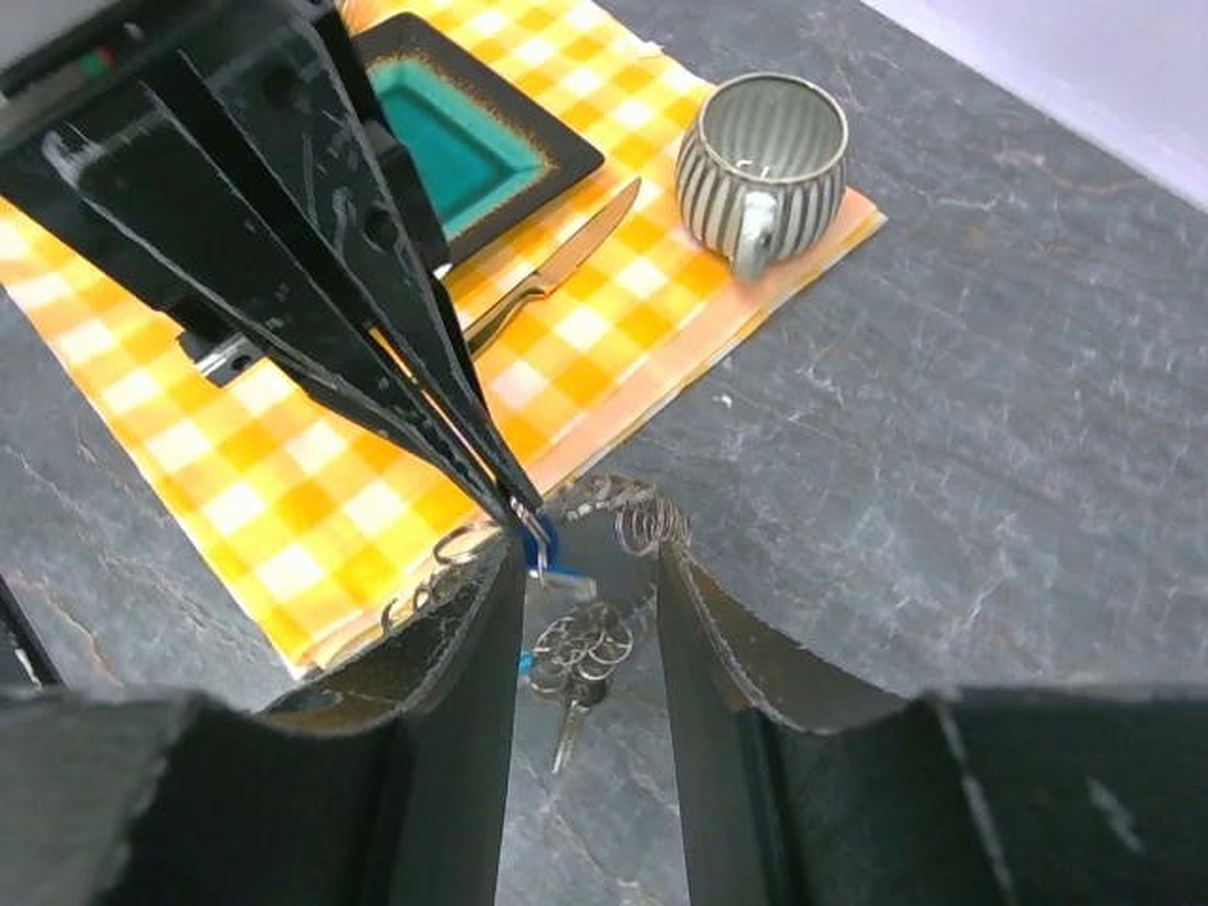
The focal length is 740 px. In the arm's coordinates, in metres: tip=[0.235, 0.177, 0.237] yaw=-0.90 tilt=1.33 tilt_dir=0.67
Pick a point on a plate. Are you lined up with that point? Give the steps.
Plate: pixel (493, 151)
Where the gripper would land if it went straight down: (586, 711)
Offset right in the image ≈ -0.063 m
Offset up in the image ≈ 0.349 m
Image right, in the arm's axes = (cos(yaw), sin(yaw)) = (cos(-0.90), sin(-0.90)) = (0.622, -0.783)
Image up, in the arm's axes = (-sin(yaw), cos(yaw)) = (0.783, 0.622)
Move = offset right · image right + offset up · image up = -0.063 · (0.622, -0.783) + 0.349 · (0.783, 0.622) = (0.234, 0.266) m
New position = tip + move = (0.235, 0.177) + (0.234, 0.266) = (0.469, 0.443) m
Distance to move = √(0.234² + 0.266²) = 0.354 m
Lined up (within 0.02 m)? 0.354 ≥ 0.02, so no
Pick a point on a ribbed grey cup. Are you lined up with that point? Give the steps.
Ribbed grey cup: pixel (740, 174)
Where the gripper would land if it went straight down: (586, 711)
Offset right in the image ≈ 0.081 m
Offset up in the image ≈ 0.263 m
Image right, in the arm's axes = (cos(yaw), sin(yaw)) = (cos(-0.90), sin(-0.90)) = (0.622, -0.783)
Image up, in the arm's axes = (-sin(yaw), cos(yaw)) = (0.783, 0.622)
Move = offset right · image right + offset up · image up = 0.081 · (0.622, -0.783) + 0.263 · (0.783, 0.622) = (0.256, 0.100) m
New position = tip + move = (0.235, 0.177) + (0.256, 0.100) = (0.491, 0.277) m
Distance to move = √(0.256² + 0.100²) = 0.275 m
Lined up (within 0.02 m)? 0.275 ≥ 0.02, so no
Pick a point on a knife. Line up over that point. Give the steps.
Knife: pixel (576, 250)
Where the gripper would land if it went straight down: (586, 711)
Offset right in the image ≈ -0.007 m
Offset up in the image ≈ 0.274 m
Image right, in the arm's axes = (cos(yaw), sin(yaw)) = (cos(-0.90), sin(-0.90)) = (0.622, -0.783)
Image up, in the arm's axes = (-sin(yaw), cos(yaw)) = (0.783, 0.622)
Move = offset right · image right + offset up · image up = -0.007 · (0.622, -0.783) + 0.274 · (0.783, 0.622) = (0.210, 0.176) m
New position = tip + move = (0.235, 0.177) + (0.210, 0.176) = (0.445, 0.353) m
Distance to move = √(0.210² + 0.176²) = 0.274 m
Lined up to begin with (within 0.02 m)? 0.274 ≥ 0.02, so no
